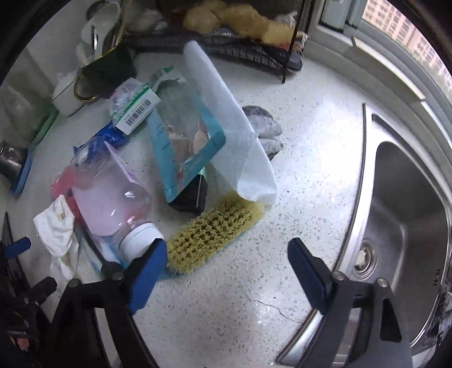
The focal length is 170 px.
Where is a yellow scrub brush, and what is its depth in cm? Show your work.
Location: (212, 229)
Edges: (198, 215), (223, 248)
Span in the image = sqrt((223 - 198)^2 + (248 - 215)^2) = 41 px
Real span: about 3.8 cm
Depth = focal length * real span / span in the image = 170 * 3.8 / 41 = 15.8 cm
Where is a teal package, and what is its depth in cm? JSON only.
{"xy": [184, 141], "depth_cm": 16.3}
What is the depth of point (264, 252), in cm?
17.5
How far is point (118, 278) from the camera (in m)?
0.066
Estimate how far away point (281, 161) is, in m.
0.207
